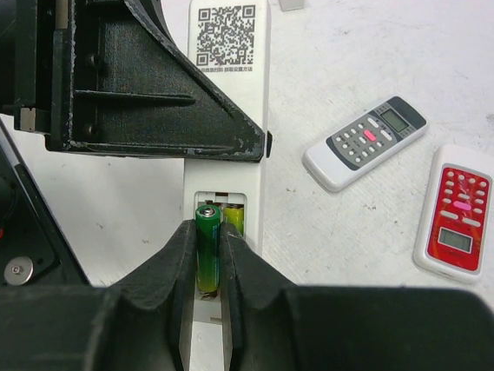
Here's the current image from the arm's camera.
> Sorting by position in the frame with the lowest in the image listed first, which of the battery @ (207, 215) or the white remote control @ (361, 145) comes first?
the battery
> Suppose we store range-from-camera for the battery @ (207, 215) and the white remote control. Which gets the minimum of the two ranges, the battery @ (207, 215) or the white remote control?
the battery
> Which image direction, right or left, takes a centred tool away from the white remote control?
left
> If a robot misplaced the battery @ (207, 215) onto the white remote control's location, which direction in the image fixes it, left or right?
left
